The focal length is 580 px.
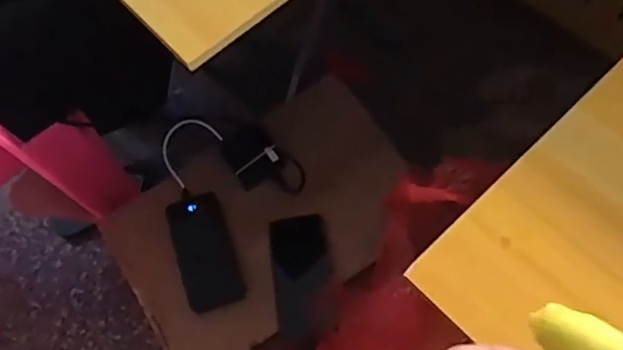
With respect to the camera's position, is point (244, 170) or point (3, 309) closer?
point (244, 170)

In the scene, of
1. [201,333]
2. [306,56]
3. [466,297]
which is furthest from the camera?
[306,56]

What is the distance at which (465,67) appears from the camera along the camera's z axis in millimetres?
1007

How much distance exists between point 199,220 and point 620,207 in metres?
0.529

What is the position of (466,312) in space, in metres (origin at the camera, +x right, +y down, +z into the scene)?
(0.115, 0.102, 0.428)

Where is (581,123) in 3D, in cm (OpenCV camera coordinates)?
(22.5, -4.3, 48.0)

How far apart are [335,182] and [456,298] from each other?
412 mm

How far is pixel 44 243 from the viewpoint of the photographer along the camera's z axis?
3.343 ft

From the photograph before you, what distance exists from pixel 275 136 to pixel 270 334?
275mm

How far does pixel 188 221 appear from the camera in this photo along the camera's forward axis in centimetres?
80.0

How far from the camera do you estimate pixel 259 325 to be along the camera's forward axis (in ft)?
2.459

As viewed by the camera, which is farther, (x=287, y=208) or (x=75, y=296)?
(x=75, y=296)

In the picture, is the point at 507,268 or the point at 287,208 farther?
the point at 287,208

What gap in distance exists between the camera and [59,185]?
0.749 metres

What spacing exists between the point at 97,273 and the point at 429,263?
2.448 ft

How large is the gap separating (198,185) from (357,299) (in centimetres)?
27.3

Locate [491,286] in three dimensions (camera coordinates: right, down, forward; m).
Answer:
(0.136, 0.084, 0.435)

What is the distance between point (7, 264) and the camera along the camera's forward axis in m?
1.010

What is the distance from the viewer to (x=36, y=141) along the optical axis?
718mm

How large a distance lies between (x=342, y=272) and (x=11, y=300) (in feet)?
1.960

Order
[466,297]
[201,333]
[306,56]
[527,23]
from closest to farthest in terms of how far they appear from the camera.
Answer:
[466,297] → [201,333] → [306,56] → [527,23]

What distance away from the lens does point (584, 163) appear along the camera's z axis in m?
0.467

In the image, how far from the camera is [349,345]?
749 mm
